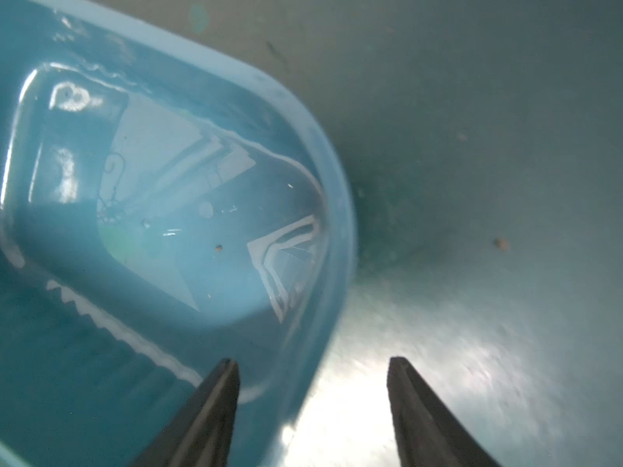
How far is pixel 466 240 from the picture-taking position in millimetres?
131

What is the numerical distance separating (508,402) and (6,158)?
336 millimetres

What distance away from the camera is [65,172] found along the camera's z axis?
16.7cm

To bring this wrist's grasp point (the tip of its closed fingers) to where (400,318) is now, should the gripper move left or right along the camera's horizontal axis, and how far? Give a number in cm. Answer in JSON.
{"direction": "right", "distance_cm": 4.5}

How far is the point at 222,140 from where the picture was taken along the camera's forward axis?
0.474 feet

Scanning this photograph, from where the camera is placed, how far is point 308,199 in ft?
0.459

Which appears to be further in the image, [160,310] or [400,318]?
[160,310]

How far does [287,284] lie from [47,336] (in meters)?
0.150

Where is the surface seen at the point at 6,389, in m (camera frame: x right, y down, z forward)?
(-0.141, 0.067, 0.115)

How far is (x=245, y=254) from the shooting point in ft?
0.490

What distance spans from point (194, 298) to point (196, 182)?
0.214 feet

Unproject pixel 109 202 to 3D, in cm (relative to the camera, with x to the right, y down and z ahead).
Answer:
(-13.0, -1.9, 16.3)

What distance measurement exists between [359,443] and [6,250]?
266 mm

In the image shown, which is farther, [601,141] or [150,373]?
[150,373]

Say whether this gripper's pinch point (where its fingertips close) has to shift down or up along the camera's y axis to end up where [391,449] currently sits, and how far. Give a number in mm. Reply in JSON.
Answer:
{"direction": "down", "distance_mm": 60}

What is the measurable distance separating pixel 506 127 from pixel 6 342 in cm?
27.6

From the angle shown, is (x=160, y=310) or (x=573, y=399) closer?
(x=573, y=399)

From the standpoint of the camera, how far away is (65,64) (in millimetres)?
157

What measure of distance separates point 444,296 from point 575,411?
0.074 metres

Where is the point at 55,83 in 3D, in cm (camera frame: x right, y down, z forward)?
(-16.6, -9.1, 16.1)

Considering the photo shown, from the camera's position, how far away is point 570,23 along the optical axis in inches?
4.54

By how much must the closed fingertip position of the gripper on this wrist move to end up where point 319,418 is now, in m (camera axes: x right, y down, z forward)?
(0.003, 0.050, 0.058)

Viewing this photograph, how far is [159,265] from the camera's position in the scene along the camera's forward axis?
16.0 cm

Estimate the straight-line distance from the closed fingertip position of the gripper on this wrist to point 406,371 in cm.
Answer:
3.2

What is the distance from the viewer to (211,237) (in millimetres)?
152
